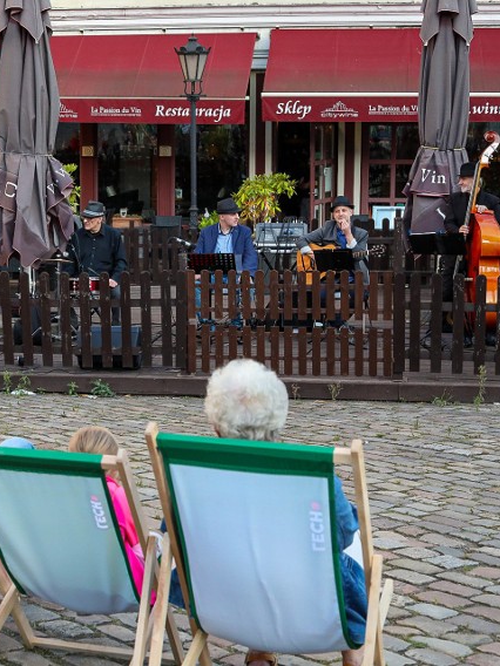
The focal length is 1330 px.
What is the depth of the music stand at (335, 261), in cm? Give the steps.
Endpoints: (314, 260), (357, 260)
Actual size ≈ 38.5 cm
Size in the image = 357 - 314 = 43 px
Distance = focal length · actual size / size in the image = 1330 · 38.5 / 43 = 1190.8 cm
